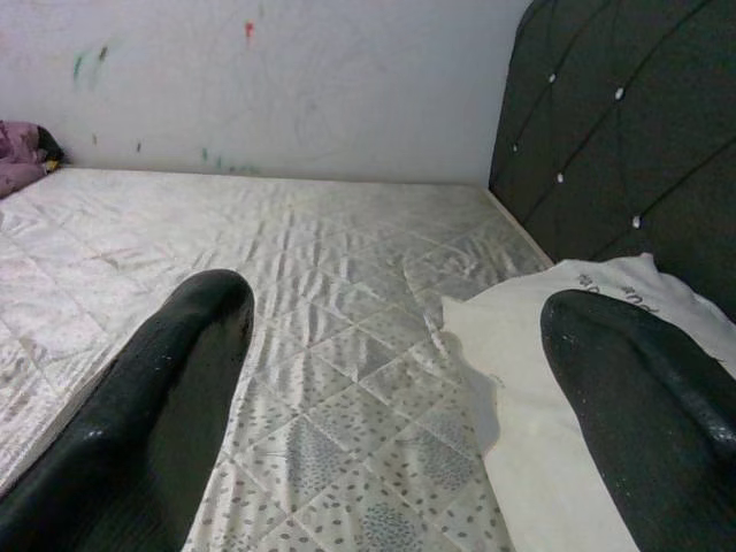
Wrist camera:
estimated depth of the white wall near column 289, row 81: 1.24m
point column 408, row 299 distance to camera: 0.82m
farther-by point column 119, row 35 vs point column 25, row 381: 0.60m
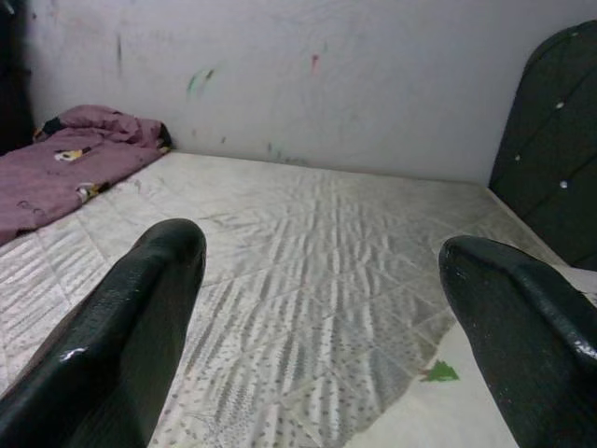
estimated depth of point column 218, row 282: 0.75m
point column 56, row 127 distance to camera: 1.43m
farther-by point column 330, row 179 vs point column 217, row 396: 0.82m
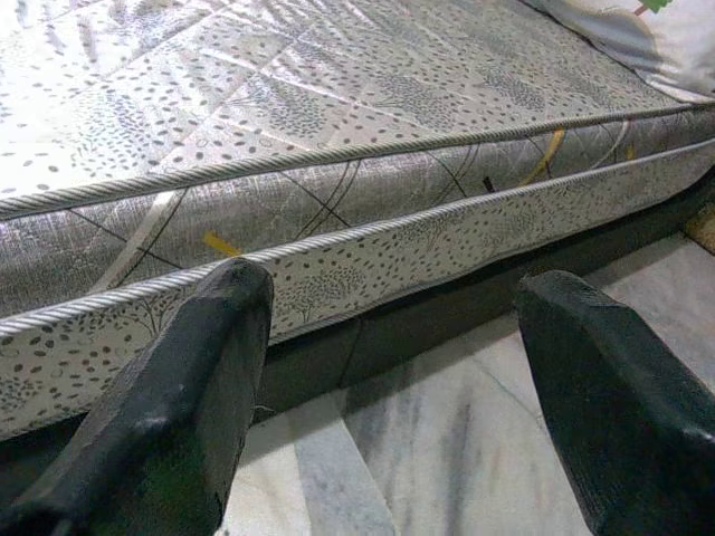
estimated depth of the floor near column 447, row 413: 0.72m
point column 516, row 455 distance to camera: 0.70m
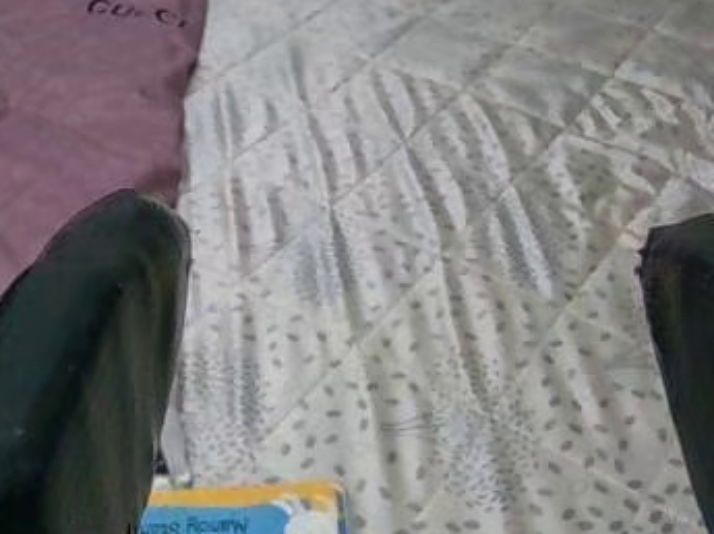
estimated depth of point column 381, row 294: 0.56m
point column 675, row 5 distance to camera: 0.82m
